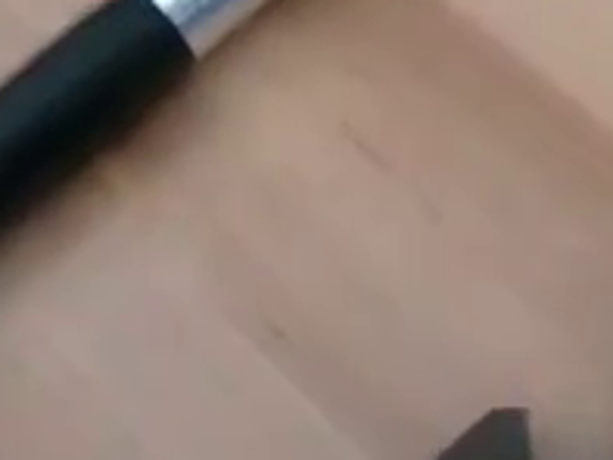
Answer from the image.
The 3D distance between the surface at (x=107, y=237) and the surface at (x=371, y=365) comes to 1 in.
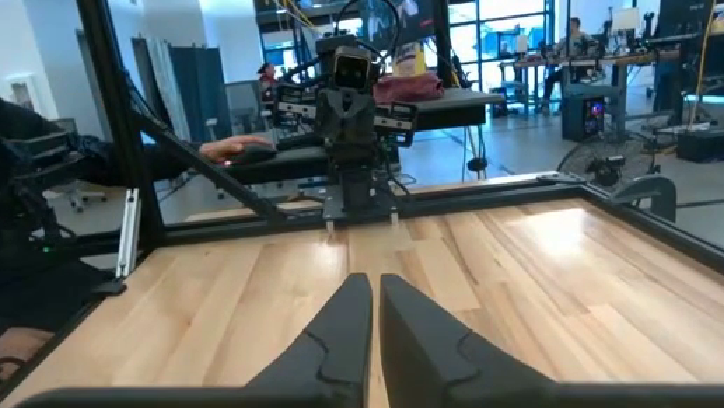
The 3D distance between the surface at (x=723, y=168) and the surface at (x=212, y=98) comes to 182 in.
